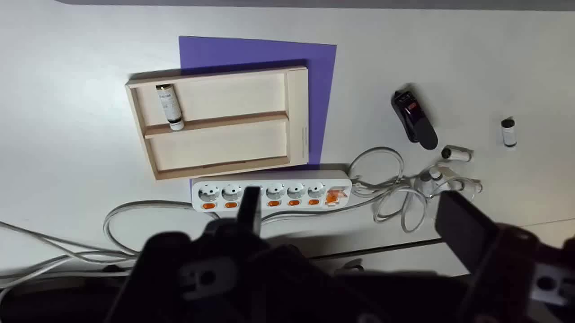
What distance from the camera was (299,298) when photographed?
8.0cm

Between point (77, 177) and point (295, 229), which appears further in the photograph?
point (295, 229)

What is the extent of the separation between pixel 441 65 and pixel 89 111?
626 mm

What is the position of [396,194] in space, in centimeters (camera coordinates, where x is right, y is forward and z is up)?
(25.3, 77.3, -7.5)

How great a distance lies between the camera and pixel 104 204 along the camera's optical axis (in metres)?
0.61

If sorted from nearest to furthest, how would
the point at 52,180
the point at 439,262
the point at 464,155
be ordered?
the point at 52,180
the point at 464,155
the point at 439,262

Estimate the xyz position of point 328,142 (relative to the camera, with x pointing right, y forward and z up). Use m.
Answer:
(0.078, 0.658, 0.041)

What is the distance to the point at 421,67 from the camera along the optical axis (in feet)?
2.04

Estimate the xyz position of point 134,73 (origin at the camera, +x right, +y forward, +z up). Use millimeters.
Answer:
(-239, 511, 139)

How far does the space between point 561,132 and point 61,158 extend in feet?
3.51

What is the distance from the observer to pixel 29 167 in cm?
54.6

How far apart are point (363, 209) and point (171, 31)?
54.4 cm

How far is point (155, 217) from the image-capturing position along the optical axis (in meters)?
0.66

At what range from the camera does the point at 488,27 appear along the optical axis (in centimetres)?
61.2

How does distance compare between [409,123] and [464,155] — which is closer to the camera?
[409,123]

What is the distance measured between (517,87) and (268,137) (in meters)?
0.54

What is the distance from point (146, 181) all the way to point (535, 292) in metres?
0.61

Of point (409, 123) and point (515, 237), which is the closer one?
point (515, 237)

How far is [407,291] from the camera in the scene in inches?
3.54

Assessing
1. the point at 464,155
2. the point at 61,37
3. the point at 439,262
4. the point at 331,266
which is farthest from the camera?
the point at 439,262

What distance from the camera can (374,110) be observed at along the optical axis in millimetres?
646

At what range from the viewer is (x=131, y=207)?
627mm

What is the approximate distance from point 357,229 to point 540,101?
1.631 feet
